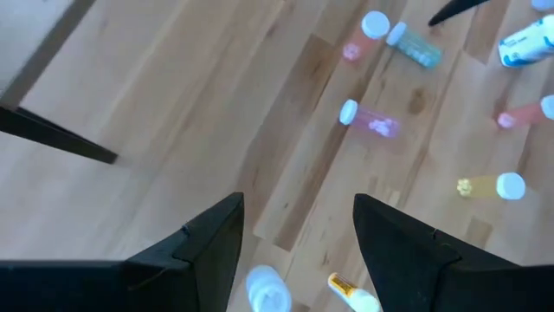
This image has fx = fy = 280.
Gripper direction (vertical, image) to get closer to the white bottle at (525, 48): up.
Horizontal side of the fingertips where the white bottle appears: right
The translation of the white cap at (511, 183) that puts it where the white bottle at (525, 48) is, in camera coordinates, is 7.3 centimetres right, 16.0 centimetres up and 6.6 centimetres forward.
